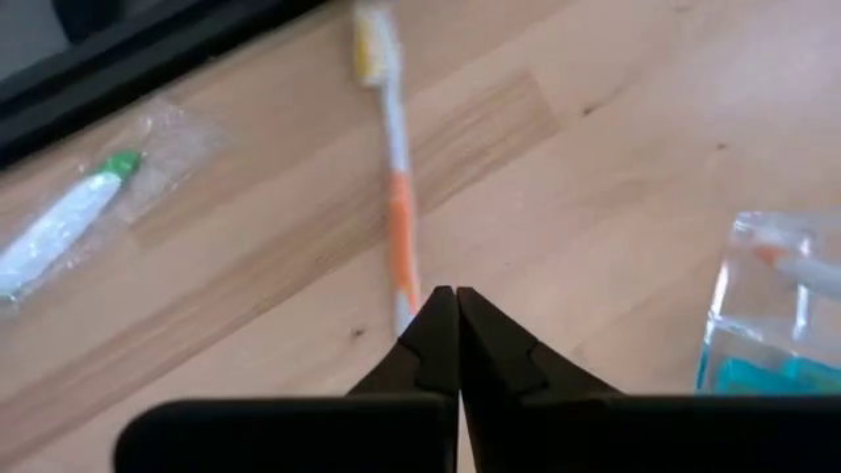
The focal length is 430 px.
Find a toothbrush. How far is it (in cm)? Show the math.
Position in the image: (47, 238)
Endpoints: (52, 207), (79, 235)
Span in pixels = √((79 − 52)² + (235 − 207)²) = 39 px
Actual span ≈ 1.5 cm
Distance from the camera = focal length × actual span ÷ span in pixels = 430 × 1.5 ÷ 39 = 16.5 cm
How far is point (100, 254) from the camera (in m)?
0.165
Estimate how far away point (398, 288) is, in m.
0.186
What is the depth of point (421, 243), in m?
0.186
